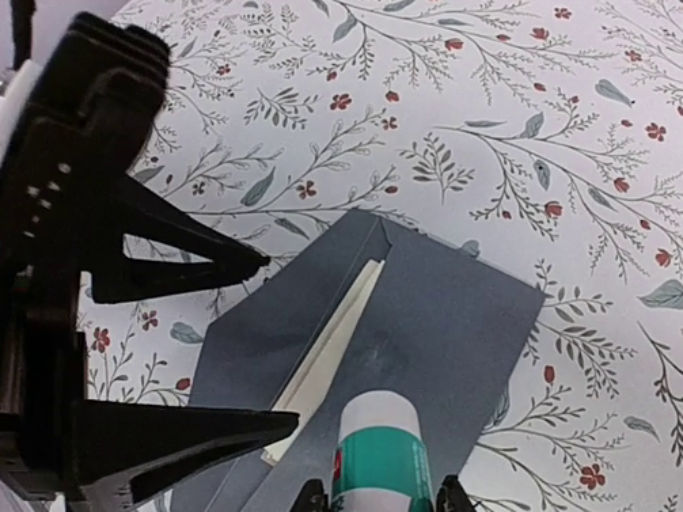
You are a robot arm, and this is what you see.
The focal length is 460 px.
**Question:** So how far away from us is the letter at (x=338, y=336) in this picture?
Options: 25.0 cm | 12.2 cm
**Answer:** 25.0 cm

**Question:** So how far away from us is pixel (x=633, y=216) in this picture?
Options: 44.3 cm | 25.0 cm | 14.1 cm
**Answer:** 25.0 cm

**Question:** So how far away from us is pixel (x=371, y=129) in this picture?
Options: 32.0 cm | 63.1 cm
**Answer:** 32.0 cm

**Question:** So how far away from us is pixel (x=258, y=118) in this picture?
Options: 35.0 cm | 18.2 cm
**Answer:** 35.0 cm

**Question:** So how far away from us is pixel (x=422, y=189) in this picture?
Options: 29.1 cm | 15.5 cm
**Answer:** 29.1 cm

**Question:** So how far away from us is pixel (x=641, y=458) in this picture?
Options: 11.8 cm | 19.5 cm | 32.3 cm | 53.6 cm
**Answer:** 19.5 cm

